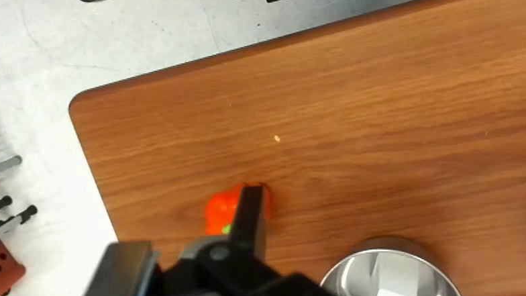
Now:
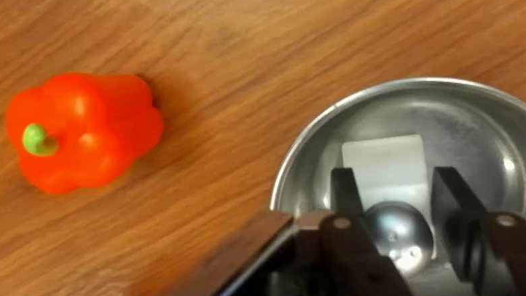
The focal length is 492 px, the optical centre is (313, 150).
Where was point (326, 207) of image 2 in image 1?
[342, 283]
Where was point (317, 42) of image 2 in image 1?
[362, 200]
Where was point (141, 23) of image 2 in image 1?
[274, 160]
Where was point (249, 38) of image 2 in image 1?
[328, 186]
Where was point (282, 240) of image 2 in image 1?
on the gripper
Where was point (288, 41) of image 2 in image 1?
[347, 194]
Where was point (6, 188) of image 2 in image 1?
[167, 212]
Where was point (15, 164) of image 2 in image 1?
[178, 202]
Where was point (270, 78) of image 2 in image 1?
[332, 208]
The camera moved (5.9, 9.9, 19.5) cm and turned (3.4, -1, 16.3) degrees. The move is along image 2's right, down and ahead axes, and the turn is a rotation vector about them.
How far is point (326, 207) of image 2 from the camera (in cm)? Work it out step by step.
Match in image 1: (342, 283)
Lens distortion: small
Without the rotation = (342, 283) rotated by (-3.4, 1, -16.3) degrees = (392, 300)
Parallax in y = 300 - 207 = 93 px
Pixels from centre = 300 - 150 = 150 px
Depth = (focal length × move down - pixels from centre × move ahead) / parallax = (492 × 9.9 - 150 × 19.5) / 93 = (4870.8 - 2925) / 93 = 1945.8 / 93 = 20.9 cm
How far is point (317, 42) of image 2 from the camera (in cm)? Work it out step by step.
Match in image 1: (362, 200)
Lens distortion: small
Without the rotation = (362, 200) rotated by (-3.4, 1, -16.3) degrees = (387, 212)
Parallax in y = 212 - 42 = 170 px
Pixels from centre = 212 - 150 = 62 px
Depth = (focal length × move down - pixels from centre × move ahead) / parallax = (492 × 9.9 - 62 × 19.5) / 170 = (4870.8 - 1209) / 170 = 3661.8 / 170 = 21.5 cm
